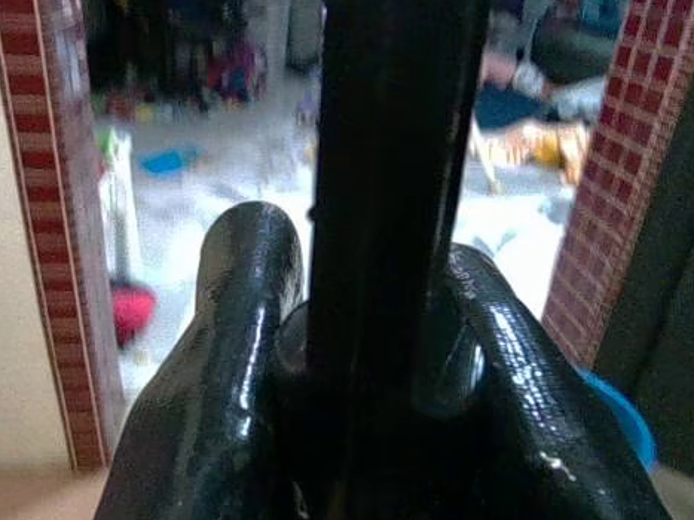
Hey, which is nearer the camera, the point at [45, 119] or the point at [565, 290]? Answer: point at [45, 119]
Depth estimate for the point at [253, 265], please. (in cm) Number only. Answer: 7.9
Let me know the depth of the point at [635, 226]. (in cm) Number only. Answer: 98.0
how far the point at [565, 290] from the point at [302, 416]
(in cm) Number only. Answer: 118.5
is the camera less than 50 centimetres away from the point at [78, 407]
Yes or no? Answer: no
How far away does the point at [302, 416] sit from the point where this was shot (cm)? Number only. Answer: 6.2
